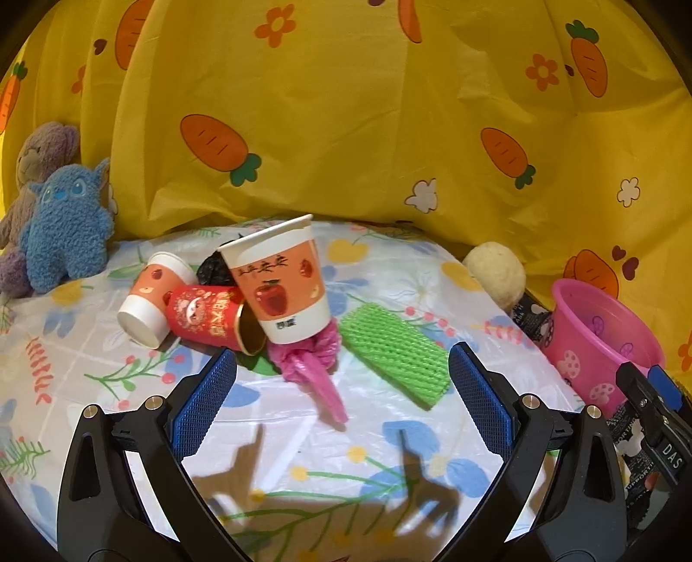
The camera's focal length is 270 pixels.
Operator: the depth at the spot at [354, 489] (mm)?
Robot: 133 millimetres
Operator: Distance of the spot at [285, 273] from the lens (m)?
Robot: 0.163 metres
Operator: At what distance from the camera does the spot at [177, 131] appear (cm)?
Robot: 31.3 centimetres
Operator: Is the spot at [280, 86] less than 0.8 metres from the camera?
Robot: Yep
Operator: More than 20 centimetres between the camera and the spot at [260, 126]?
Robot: Yep
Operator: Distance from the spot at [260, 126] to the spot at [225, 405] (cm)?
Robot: 38.6 centimetres
